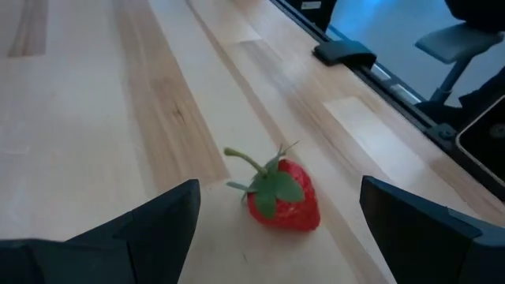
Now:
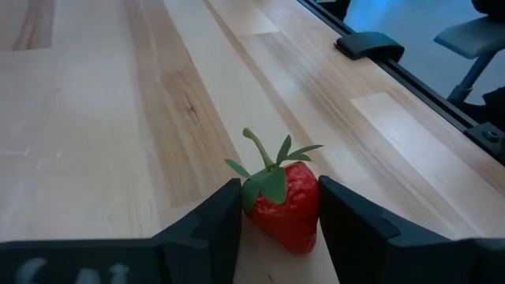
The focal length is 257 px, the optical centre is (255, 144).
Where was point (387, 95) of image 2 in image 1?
[358, 98]
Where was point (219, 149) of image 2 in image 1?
[202, 148]
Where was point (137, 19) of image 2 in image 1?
[127, 27]
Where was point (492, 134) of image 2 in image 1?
[447, 133]
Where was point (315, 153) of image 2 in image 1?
[288, 151]
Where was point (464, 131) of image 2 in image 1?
[424, 131]
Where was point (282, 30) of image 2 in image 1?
[264, 38]
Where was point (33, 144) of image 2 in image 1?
[31, 145]
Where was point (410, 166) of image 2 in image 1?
[373, 163]
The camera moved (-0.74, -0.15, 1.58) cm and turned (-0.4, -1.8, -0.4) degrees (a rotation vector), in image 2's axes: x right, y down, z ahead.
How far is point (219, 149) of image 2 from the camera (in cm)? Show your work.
Match in image 1: (202, 148)
Lens distortion: small
Corrected for the turn = (202, 148) rotated by (0.4, 1.8, 0.4) degrees = (210, 146)
Shift in x = 210 - 219 = -9 px, too small to triangulate
Depth by eye ≈ 13.5 cm
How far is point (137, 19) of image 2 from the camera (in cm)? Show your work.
Match in image 1: (127, 27)
Lens distortion: small
Corrected for the turn = (127, 27) rotated by (0.4, 1.8, 0.4) degrees = (137, 26)
Shift in y = 26 - 19 = 7 px, too small to triangulate
Depth by eye ≈ 22.3 cm
